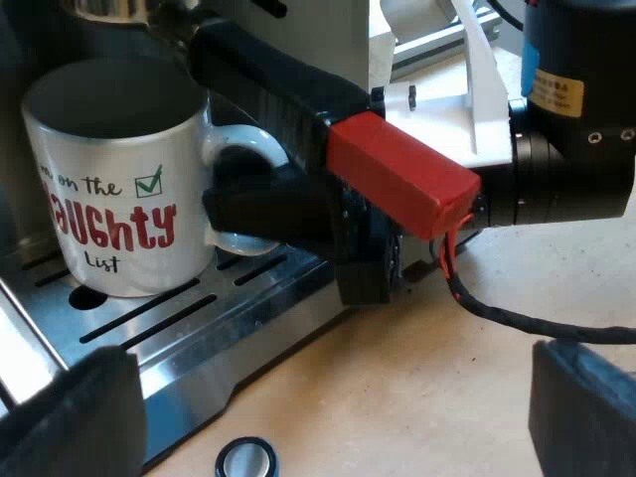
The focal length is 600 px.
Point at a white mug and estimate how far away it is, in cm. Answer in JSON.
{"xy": [114, 189], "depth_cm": 26.1}
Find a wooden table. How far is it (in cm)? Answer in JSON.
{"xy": [417, 388], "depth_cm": 35.3}
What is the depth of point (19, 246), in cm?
32.7
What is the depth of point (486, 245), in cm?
45.2
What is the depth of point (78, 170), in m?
0.256
